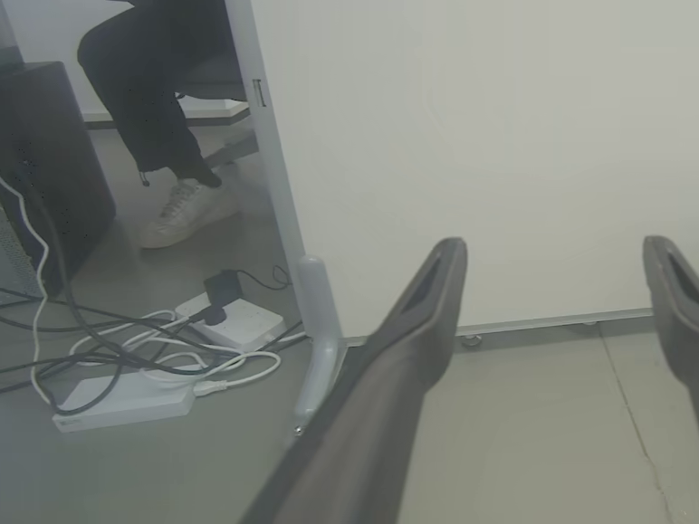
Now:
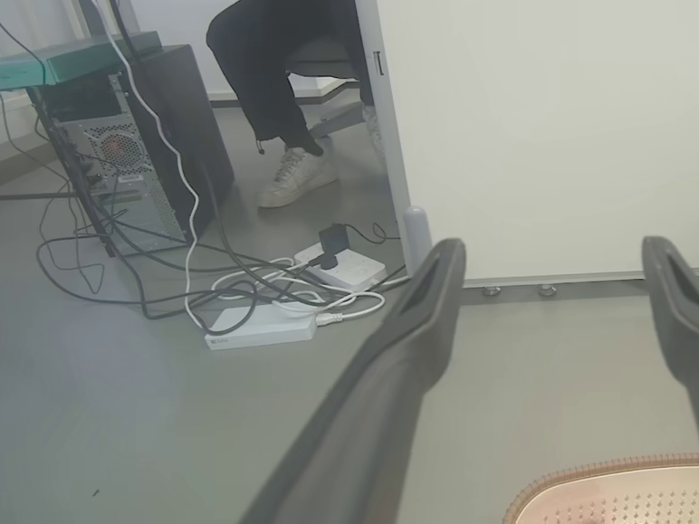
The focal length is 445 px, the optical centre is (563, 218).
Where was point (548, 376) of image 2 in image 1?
[468, 445]
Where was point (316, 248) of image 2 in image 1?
[201, 299]
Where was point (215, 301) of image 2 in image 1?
[72, 369]
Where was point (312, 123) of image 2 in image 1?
[211, 149]
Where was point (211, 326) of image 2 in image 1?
[61, 403]
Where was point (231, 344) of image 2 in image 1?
[86, 424]
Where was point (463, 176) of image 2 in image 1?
[366, 220]
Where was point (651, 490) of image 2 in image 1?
out of view
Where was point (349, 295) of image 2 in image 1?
[237, 356]
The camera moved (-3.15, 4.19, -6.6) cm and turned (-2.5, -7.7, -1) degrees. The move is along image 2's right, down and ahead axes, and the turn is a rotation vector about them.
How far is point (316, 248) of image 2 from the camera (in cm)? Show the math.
Same point in image 1: (201, 299)
Lens distortion: too large to triangulate
Estimated depth ~ 108.7 cm
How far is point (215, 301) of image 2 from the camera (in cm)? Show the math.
Same point in image 1: (72, 369)
Lens distortion: too large to triangulate
Estimated depth ~ 92.7 cm
